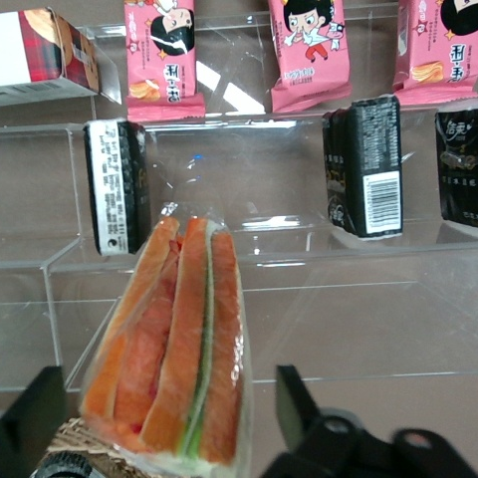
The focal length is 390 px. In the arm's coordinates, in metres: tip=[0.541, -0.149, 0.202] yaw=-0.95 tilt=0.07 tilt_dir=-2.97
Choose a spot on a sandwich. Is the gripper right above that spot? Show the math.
Sandwich: pixel (172, 349)
Going straight down, the gripper lands at: (173, 371)
Error right in the picture ≈ 0.002 m
Error up in the picture ≈ 0.018 m
Picture right, in the arm's axes = (cos(yaw), sin(yaw)) = (cos(-0.95), sin(-0.95)) = (0.582, -0.813)
Picture up, in the arm's axes = (-sin(yaw), cos(yaw)) = (0.813, 0.582)
Move = error right * picture right + error up * picture up = 0.002 * (0.582, -0.813) + 0.018 * (0.813, 0.582) = (0.016, 0.009) m
Goal = tip + move = (0.541, -0.149) + (0.016, 0.009) = (0.557, -0.140) m
Length of the move = sqrt(0.016^2 + 0.009^2) = 0.018 m
Lined up (within 0.02 m)? 0.018 < 0.02, so yes
